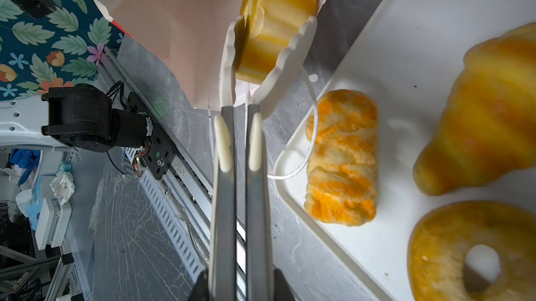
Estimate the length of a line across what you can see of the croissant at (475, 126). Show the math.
Actual size ≈ 9.1 cm
Edge pixels: (475, 45), (475, 186)
Size in pixels = 186 - 45 = 141 px
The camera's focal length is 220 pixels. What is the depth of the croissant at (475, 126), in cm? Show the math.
Depth = focal length × actual size / size in pixels = 220 × 9.1 / 141 = 14.2 cm
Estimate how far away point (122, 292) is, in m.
0.46
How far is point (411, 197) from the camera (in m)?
0.19
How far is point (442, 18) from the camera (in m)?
0.18
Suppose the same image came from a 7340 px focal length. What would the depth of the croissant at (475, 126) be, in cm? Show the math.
Depth = focal length × actual size / size in pixels = 7340 × 9.1 / 141 = 473.7 cm
